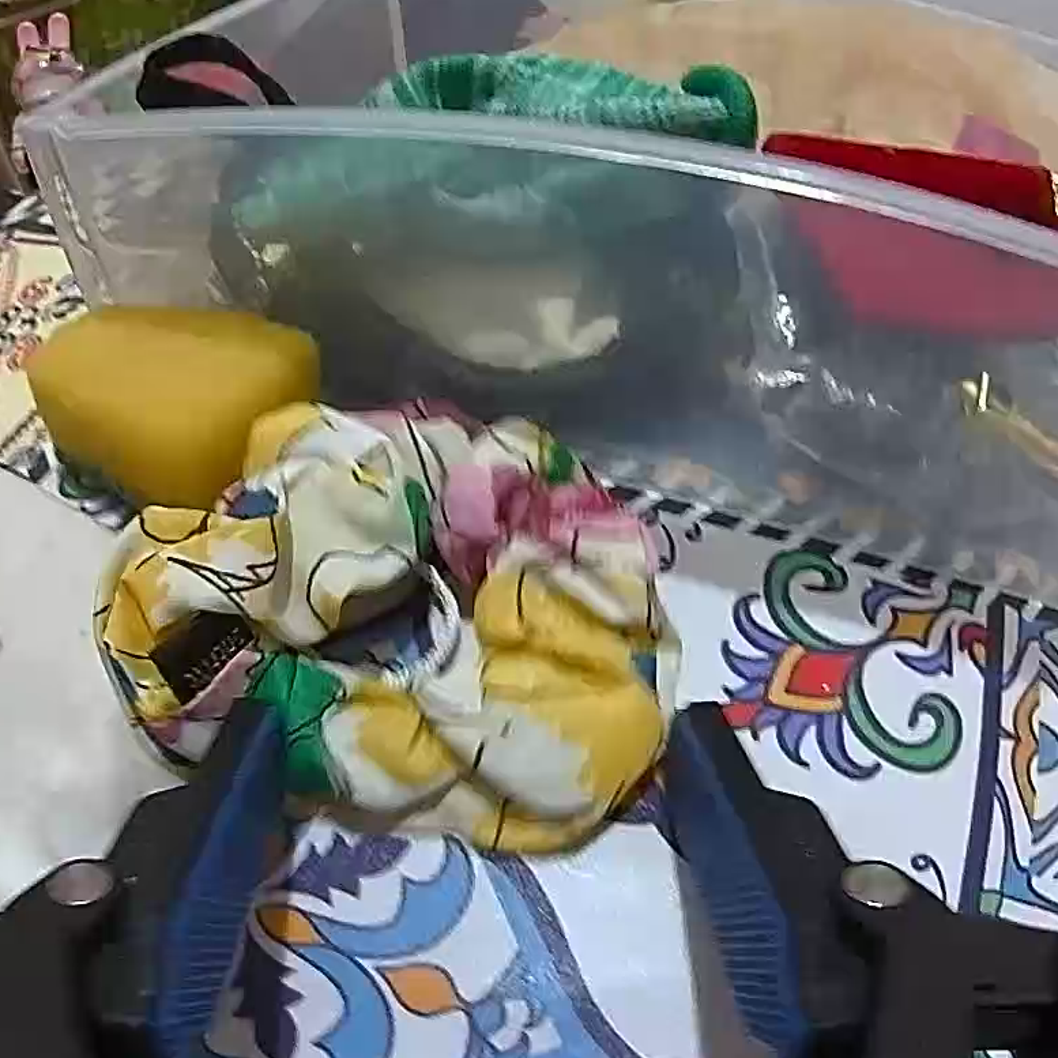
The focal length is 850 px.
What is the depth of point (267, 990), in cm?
10.5
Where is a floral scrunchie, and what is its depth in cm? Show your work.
Pixel: (444, 606)
Edge pixels: (115, 555), (676, 669)
Size in pixels = √((676 - 115)² + (669 - 555)²) = 572 px
Physical size ≈ 8.8 cm
Distance from the camera = focal length × physical size / size in pixels = 850 × 8.8 / 572 = 13.1 cm
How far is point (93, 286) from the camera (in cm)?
17.9
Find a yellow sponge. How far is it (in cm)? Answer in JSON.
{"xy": [150, 398], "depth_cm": 15.4}
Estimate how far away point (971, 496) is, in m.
0.127
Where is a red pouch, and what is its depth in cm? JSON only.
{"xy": [899, 275], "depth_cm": 10.4}
